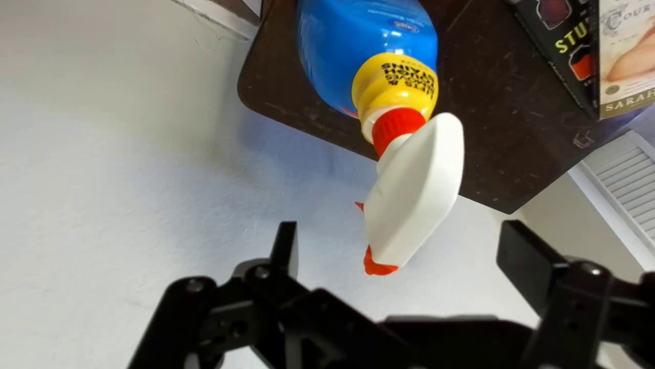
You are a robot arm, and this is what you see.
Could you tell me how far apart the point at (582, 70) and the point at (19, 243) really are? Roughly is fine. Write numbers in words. Sixty-eight centimetres.
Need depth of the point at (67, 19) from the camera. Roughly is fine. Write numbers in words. Seventy-four centimetres.
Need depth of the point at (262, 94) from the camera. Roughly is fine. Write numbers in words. Forty-three centimetres.
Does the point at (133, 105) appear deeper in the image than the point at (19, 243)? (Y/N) Y.
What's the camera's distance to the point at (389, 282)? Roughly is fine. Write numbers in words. Seventy-four centimetres.
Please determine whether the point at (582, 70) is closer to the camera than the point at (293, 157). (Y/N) Y.
